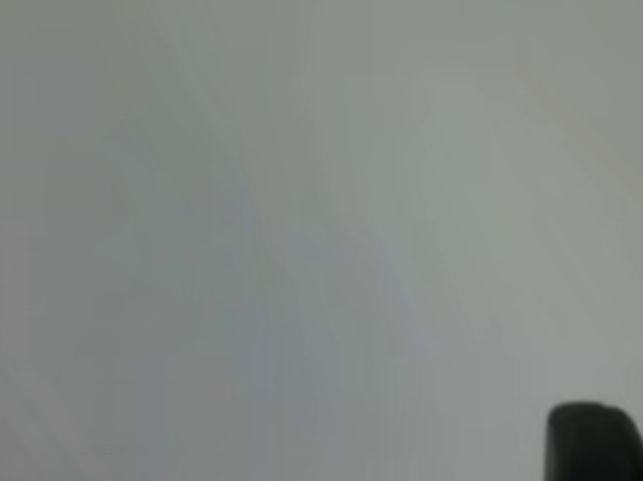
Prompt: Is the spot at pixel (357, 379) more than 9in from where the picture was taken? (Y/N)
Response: Y

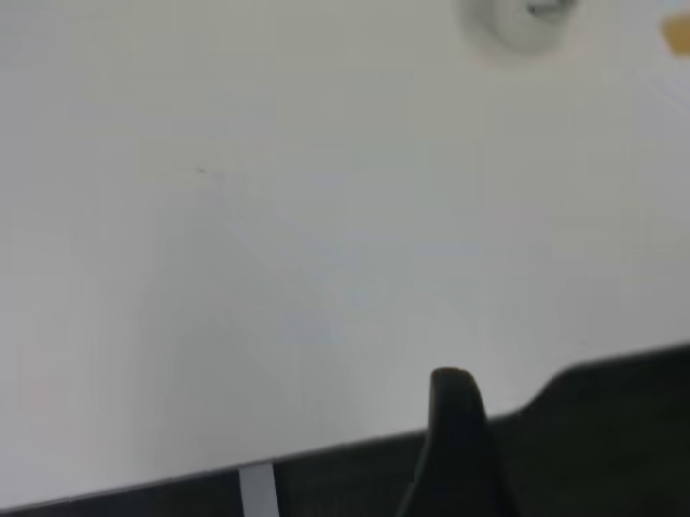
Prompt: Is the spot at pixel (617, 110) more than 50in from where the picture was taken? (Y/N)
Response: N

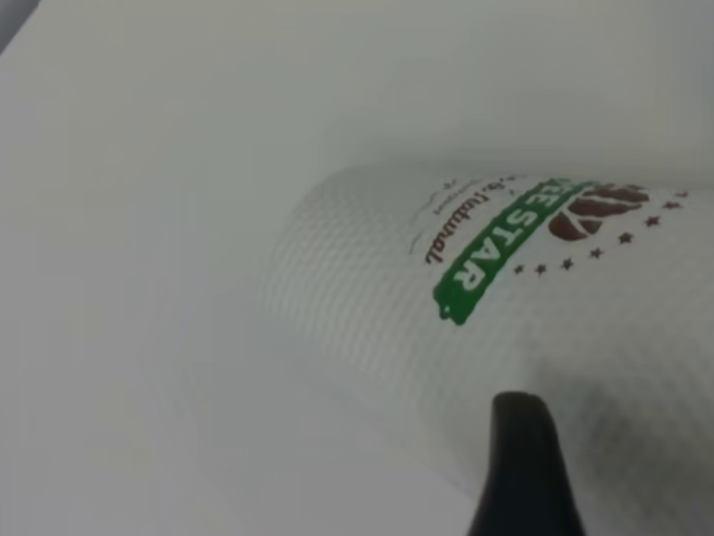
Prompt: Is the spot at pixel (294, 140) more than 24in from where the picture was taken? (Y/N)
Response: N

